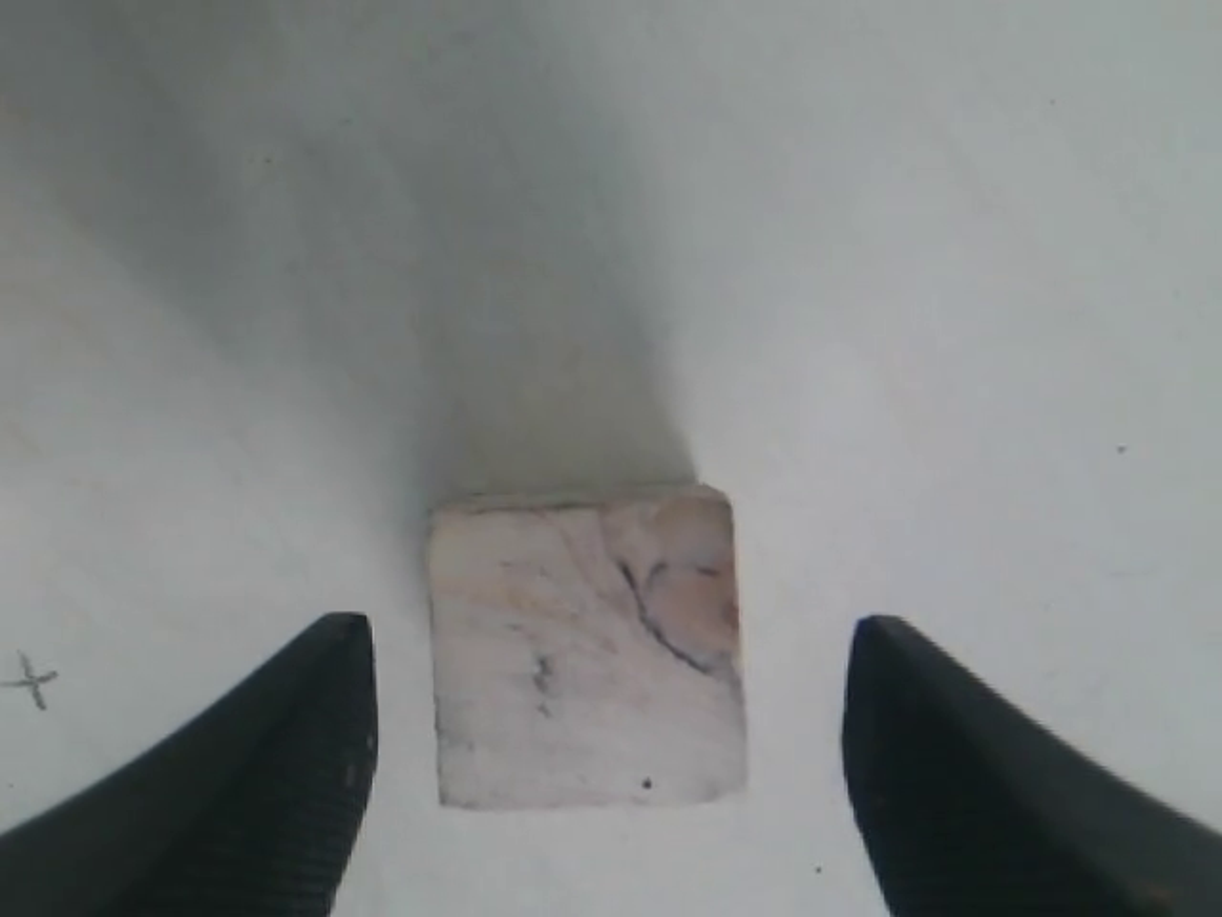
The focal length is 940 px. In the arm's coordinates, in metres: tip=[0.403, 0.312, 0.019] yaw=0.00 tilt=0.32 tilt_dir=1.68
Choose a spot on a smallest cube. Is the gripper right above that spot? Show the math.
Smallest cube: pixel (587, 648)
Spot straight below the gripper: (603, 670)
Gap right in the picture ~ -0.002 m
Gap up in the picture ~ 0.003 m
Picture right, in the arm's axes = (cos(yaw), sin(yaw)) = (cos(0.00), sin(0.00)) = (1.000, 0.000)
Picture up, in the arm's axes = (-sin(yaw), cos(yaw)) = (0.000, 1.000)
Move = gap right * picture right + gap up * picture up = -0.002 * (1.000, 0.000) + 0.003 * (0.000, 1.000) = (-0.002, 0.003) m
Goal = tip + move = (0.403, 0.312) + (-0.002, 0.003) = (0.401, 0.315) m
Length of the move = sqrt((-0.002)**2 + 0.003**2) = 0.004 m
Lined up (within 0.02 m)? 0.004 < 0.02, so yes
